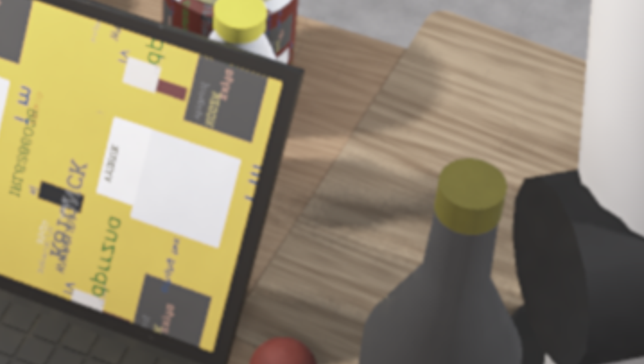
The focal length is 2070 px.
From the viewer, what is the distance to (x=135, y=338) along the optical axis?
119.6cm

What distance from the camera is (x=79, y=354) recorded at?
1186 mm

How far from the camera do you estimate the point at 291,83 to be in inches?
44.55

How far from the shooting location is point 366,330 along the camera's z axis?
98.7 centimetres

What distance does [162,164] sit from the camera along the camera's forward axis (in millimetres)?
1164

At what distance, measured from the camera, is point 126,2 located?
140.2 centimetres

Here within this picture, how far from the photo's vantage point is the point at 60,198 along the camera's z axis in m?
1.187

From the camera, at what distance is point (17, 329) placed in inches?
47.00
